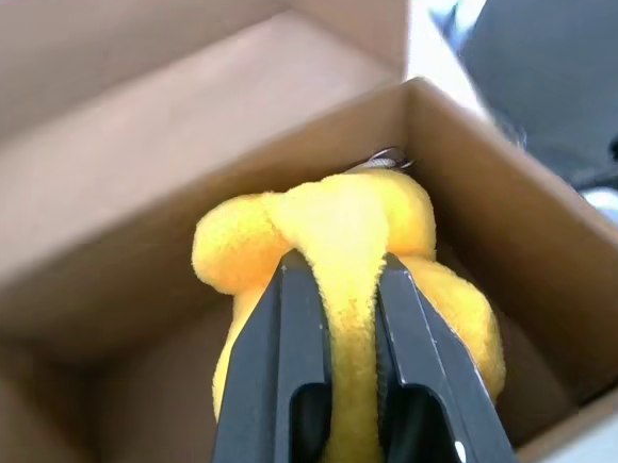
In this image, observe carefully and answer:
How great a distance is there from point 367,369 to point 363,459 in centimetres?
1.3

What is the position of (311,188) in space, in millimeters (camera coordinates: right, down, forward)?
(1, -10, 102)

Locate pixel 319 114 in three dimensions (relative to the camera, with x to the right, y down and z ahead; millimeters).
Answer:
(3, -35, 124)

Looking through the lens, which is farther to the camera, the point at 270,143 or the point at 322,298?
the point at 270,143

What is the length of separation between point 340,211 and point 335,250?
0.013 m

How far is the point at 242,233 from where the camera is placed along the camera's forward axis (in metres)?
0.103

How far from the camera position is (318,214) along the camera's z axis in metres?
0.089

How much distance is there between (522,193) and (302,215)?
0.057 m

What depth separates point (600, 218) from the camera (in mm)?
90

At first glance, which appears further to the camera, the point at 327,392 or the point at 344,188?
the point at 344,188

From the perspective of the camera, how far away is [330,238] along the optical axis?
0.265 feet

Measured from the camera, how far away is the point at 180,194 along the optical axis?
0.389ft

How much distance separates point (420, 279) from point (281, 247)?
1.33 inches

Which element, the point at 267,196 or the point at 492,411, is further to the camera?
the point at 267,196

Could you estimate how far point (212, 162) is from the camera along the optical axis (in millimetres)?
123

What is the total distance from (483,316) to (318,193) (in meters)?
0.047

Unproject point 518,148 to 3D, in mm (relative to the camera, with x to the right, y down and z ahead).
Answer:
(54, -21, 107)

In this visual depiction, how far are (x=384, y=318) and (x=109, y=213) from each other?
0.308 ft

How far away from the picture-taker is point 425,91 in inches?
4.85

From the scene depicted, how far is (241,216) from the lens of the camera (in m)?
0.105

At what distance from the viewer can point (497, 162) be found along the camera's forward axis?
109 mm
